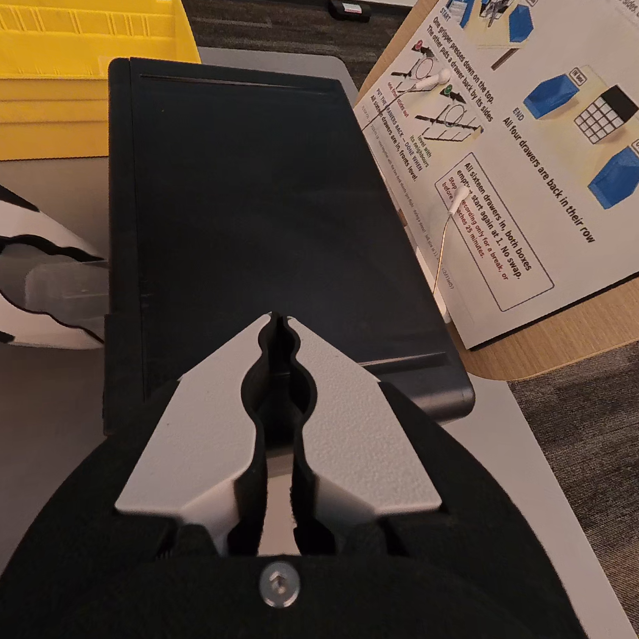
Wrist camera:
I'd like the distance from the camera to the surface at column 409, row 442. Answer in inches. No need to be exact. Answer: 3
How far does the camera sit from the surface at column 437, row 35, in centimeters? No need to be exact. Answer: 32
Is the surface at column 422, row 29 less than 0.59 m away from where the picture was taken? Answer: yes
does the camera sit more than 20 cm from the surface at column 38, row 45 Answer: yes
